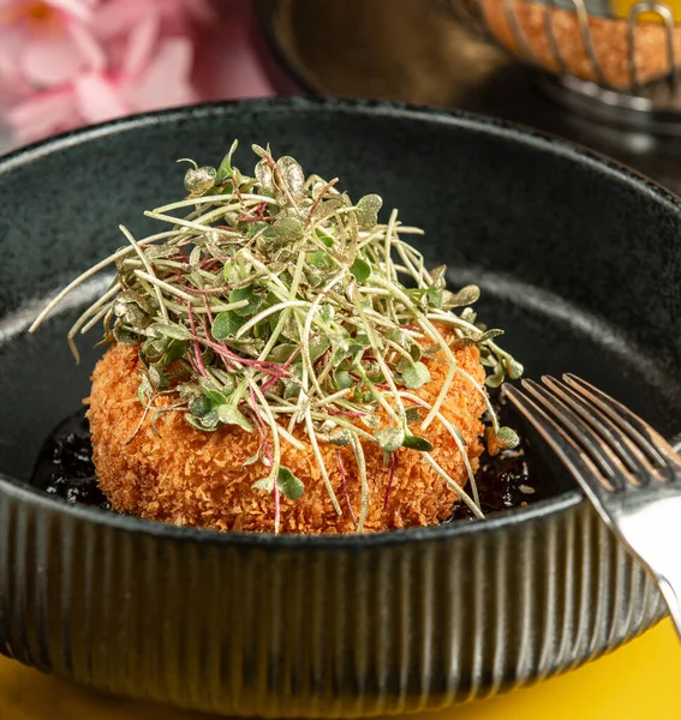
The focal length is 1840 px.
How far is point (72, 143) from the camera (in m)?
0.42
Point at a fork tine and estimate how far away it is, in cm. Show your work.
Location: (561, 447)
Edges: (511, 385), (609, 523)
Apparent size = sqrt((609 - 511)^2 + (523 - 385)^2) = 169 px
Physical size: about 3.0 cm
Depth = focal length * physical size / apparent size = 1840 * 3.0 / 169 = 32.7 cm
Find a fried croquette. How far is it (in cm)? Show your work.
Location: (226, 481)
Edges: (96, 456), (475, 467)
Apparent size = sqrt((475 - 96)^2 + (467 - 456)^2) = 379 px
Physical size: about 7.3 cm
Depth = focal length * physical size / apparent size = 1840 * 7.3 / 379 = 35.4 cm
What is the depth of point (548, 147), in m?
0.43
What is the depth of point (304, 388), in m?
0.34
